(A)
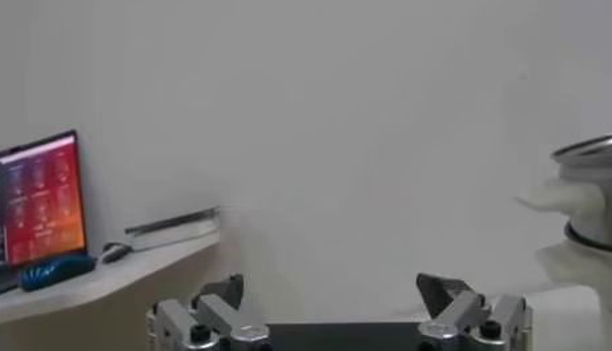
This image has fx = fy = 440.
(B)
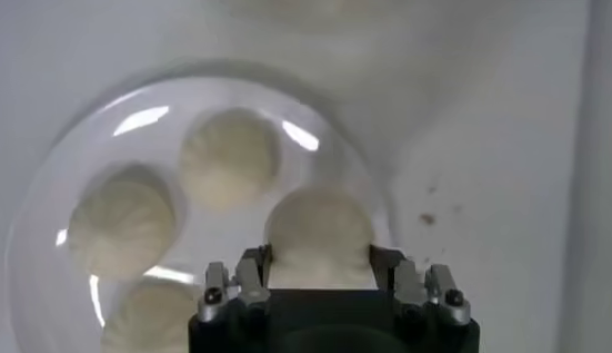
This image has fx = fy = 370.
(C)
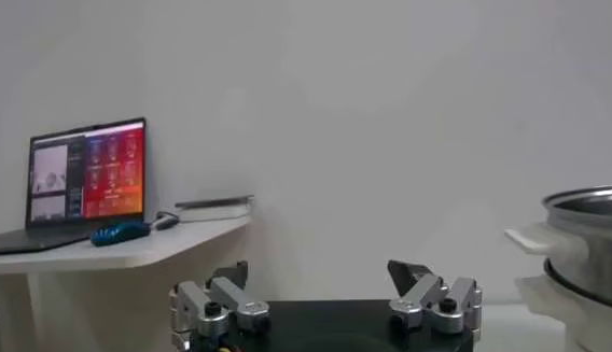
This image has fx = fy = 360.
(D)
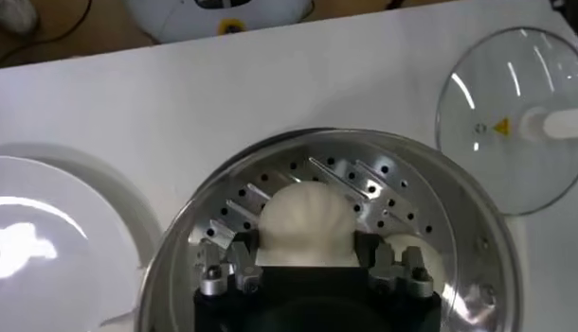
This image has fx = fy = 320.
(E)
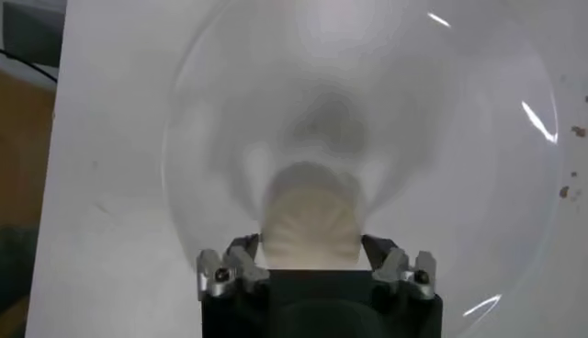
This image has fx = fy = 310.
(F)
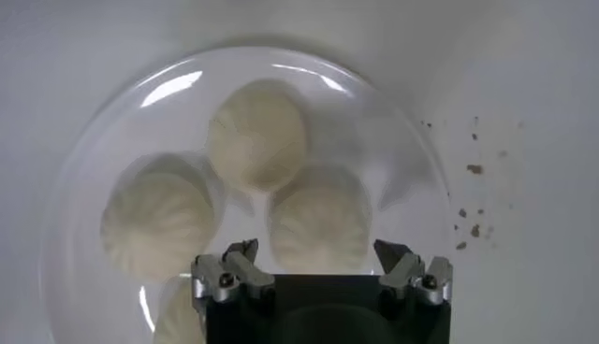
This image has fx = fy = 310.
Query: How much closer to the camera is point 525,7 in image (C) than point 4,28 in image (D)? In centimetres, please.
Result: 40.5 centimeters.
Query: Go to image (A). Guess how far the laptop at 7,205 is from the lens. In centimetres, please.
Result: 75.6 centimeters.
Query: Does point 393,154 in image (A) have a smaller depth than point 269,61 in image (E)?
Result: No.
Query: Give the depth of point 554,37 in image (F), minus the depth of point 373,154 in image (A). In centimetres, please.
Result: -40.9 centimeters.
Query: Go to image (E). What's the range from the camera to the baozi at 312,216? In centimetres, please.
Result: 24.1 centimeters.
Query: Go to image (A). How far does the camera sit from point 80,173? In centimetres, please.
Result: 75.2 centimeters.
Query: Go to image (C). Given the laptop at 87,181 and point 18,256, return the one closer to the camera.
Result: Point 18,256.
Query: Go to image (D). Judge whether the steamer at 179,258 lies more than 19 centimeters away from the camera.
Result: Yes.
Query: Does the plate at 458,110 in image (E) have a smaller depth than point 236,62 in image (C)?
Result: Yes.
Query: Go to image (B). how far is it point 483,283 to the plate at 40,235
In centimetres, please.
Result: 39.5 centimeters.
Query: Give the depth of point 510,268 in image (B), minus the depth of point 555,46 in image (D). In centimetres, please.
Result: -12.9 centimeters.
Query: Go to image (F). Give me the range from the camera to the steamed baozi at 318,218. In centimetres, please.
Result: 24.4 centimeters.
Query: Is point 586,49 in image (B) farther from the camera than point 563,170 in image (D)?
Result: No.
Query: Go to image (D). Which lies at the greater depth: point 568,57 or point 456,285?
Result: Point 568,57.
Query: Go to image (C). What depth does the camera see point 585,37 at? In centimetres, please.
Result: 61.7 centimeters.
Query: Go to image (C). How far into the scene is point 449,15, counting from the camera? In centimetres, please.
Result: 65.6 centimeters.
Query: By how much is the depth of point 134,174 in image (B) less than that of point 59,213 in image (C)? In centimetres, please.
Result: 44.4 centimeters.
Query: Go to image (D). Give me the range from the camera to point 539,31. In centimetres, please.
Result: 48.2 centimeters.
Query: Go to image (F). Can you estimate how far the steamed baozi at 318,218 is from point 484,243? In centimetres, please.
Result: 15.6 centimeters.
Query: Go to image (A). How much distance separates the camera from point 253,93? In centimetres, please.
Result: 72.3 centimeters.
